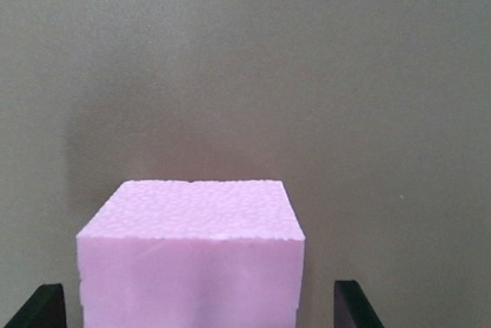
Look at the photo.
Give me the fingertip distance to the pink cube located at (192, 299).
4.3 cm
